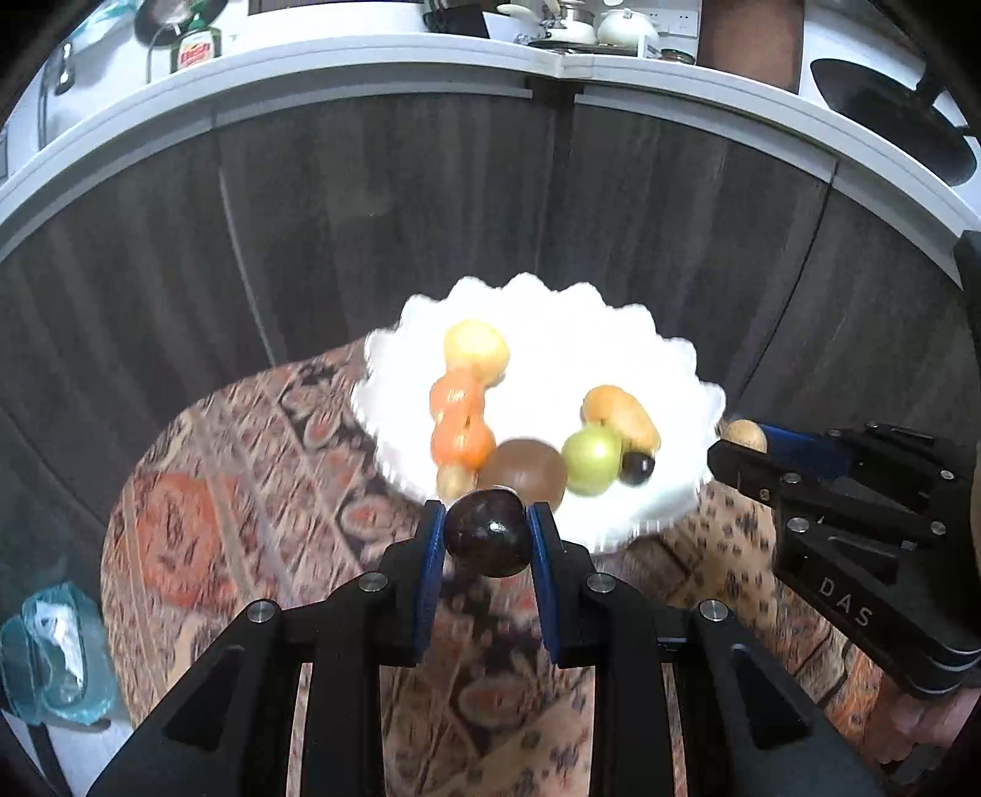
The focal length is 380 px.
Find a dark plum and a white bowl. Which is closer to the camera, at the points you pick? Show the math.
Dark plum: pixel (488, 540), depth ≈ 10.6 cm
White bowl: pixel (675, 381), depth ≈ 30.5 cm
Comparison: 10.6 < 30.5
Closer: dark plum
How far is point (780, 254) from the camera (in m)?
0.275
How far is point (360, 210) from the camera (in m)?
0.376
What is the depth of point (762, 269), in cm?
30.2
